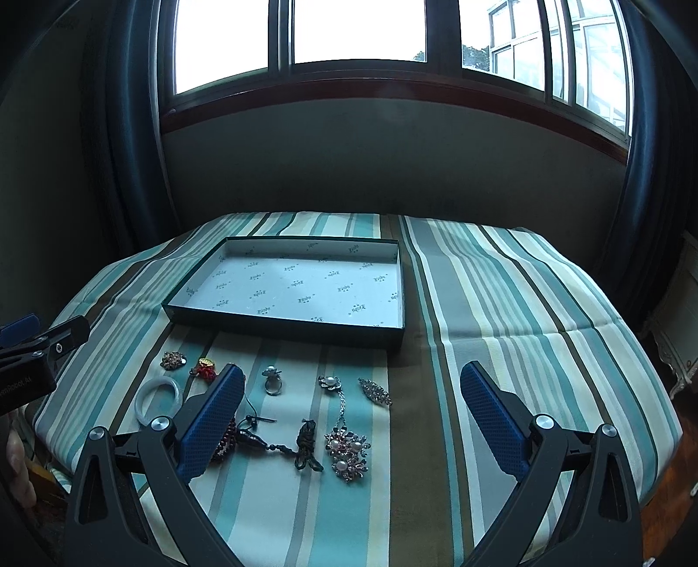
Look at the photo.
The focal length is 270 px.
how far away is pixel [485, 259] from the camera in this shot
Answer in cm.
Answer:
46.8 cm
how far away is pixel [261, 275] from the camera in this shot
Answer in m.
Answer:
0.421 m
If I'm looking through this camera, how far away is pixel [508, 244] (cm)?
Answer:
55.7 cm
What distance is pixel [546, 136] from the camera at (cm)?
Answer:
64.2 cm
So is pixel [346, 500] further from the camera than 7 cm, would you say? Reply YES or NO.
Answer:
YES
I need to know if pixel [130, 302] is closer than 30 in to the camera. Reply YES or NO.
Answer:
YES
